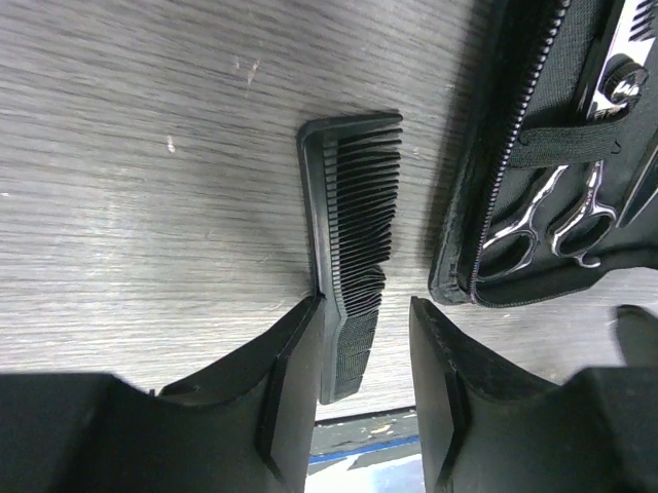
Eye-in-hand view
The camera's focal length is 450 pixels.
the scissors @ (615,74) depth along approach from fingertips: 0.8 cm
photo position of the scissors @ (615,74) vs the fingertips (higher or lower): higher
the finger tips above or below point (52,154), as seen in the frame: below
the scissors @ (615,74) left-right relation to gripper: right
